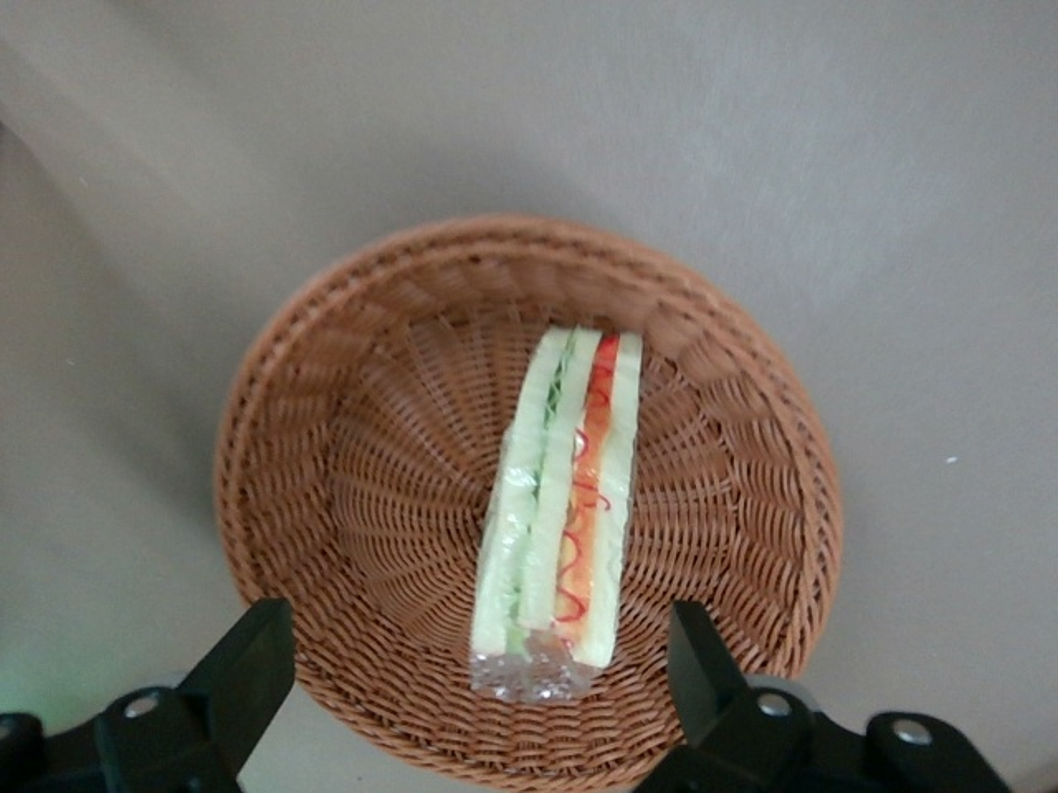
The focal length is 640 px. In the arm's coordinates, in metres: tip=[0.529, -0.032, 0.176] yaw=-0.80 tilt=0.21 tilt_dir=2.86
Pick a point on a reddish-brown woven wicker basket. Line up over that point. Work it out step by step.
Reddish-brown woven wicker basket: pixel (376, 392)
Spot straight below the gripper: (542, 479)
Error right in the image ≈ -0.099 m
Error up in the image ≈ 0.013 m
Image right, in the arm's axes = (cos(yaw), sin(yaw)) = (cos(-0.80), sin(-0.80)) = (0.697, -0.717)
Image up, in the arm's axes = (-sin(yaw), cos(yaw)) = (0.717, 0.697)
Move = error right × image right + error up × image up = -0.099 × (0.697, -0.717) + 0.013 × (0.717, 0.697) = (-0.060, 0.080) m
New position = tip + move = (0.529, -0.032) + (-0.060, 0.080) = (0.469, 0.048) m
Distance to move = √((-0.060)² + 0.080²) = 0.100 m
Lined up before the move (within 0.02 m)? 0.100 ≥ 0.02, so no
